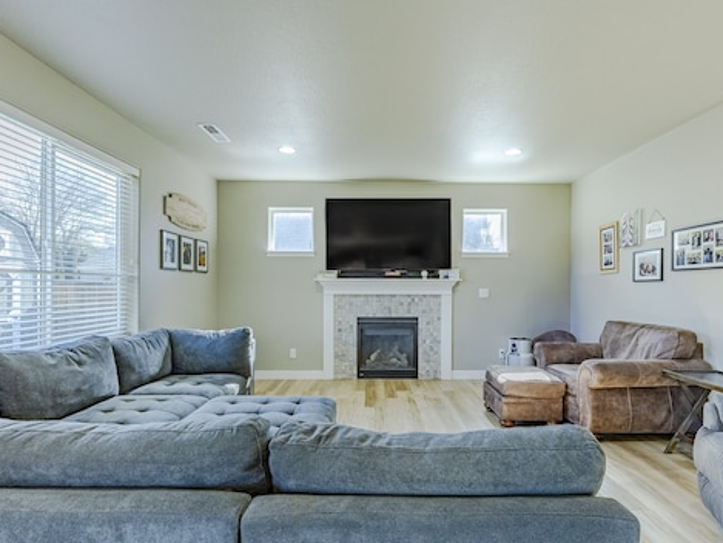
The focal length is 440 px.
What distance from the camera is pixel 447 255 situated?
563 centimetres

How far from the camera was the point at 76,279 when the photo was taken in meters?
3.20

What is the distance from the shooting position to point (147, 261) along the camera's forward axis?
406 cm

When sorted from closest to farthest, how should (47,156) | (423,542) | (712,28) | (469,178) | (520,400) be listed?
(423,542)
(712,28)
(47,156)
(520,400)
(469,178)

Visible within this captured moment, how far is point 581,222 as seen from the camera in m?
5.40

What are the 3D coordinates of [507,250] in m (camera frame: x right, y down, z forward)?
(1.92, -0.26, 5.70)

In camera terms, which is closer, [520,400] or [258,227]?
[520,400]

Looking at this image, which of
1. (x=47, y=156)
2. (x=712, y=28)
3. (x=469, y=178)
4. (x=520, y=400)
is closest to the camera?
(x=712, y=28)

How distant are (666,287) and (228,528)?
414 centimetres

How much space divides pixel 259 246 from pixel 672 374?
4.60 metres

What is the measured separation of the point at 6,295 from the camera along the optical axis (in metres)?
2.61

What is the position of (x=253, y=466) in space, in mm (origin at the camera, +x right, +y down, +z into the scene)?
(-258, 471, 1048)

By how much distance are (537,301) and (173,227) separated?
4432 mm

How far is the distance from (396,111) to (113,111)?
7.23 feet

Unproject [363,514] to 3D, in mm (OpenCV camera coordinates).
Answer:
(5, 534, 941)

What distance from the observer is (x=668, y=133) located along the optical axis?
149 inches

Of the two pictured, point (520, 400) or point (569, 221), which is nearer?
point (520, 400)

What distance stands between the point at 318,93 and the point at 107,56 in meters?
1.27

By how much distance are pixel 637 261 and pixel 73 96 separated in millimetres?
4862

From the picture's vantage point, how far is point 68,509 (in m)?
0.95

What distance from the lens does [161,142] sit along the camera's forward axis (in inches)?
168

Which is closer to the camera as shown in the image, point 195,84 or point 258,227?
point 195,84

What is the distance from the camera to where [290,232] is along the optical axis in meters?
5.83
